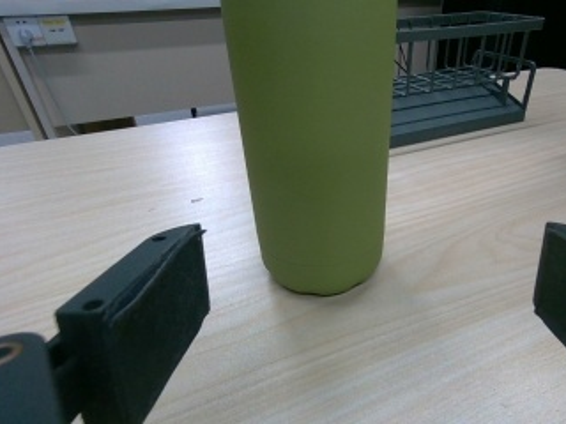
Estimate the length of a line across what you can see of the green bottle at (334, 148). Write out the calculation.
Physical size ≈ 6.5 cm
Edges: (244, 148), (388, 148)
Size in the image = 388 − 244 = 144 px
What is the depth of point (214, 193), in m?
0.301
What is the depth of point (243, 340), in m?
0.181
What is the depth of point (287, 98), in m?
0.148
